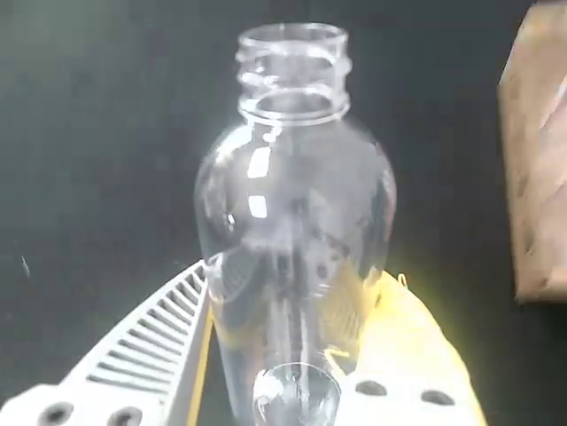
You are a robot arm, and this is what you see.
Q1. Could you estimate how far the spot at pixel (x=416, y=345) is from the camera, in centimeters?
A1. approx. 9.0 centimeters

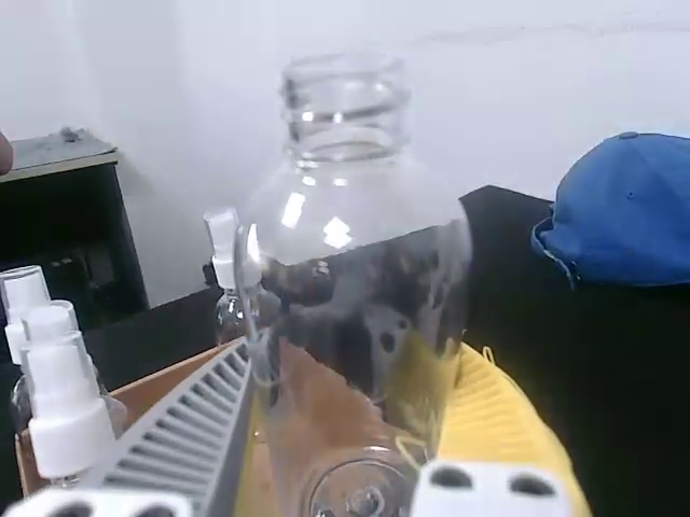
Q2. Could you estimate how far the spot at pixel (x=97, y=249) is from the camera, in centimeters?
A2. approx. 166.0 centimeters

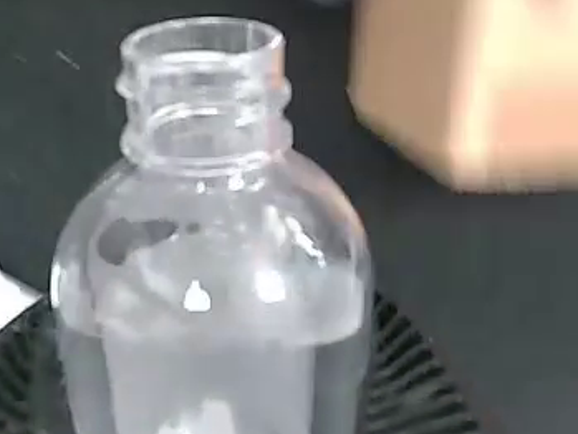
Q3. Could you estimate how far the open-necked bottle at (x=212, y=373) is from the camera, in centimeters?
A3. approx. 10.5 centimeters

